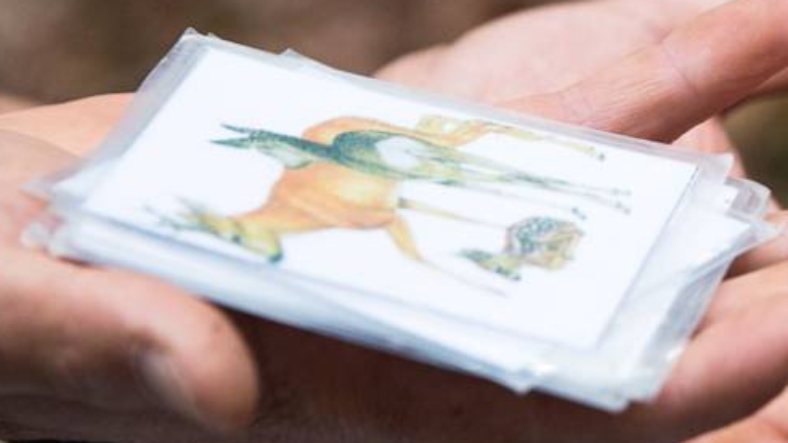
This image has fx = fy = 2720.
Give me the depth of the card with animal illustration near (394, 198).
=> 49.8 centimetres
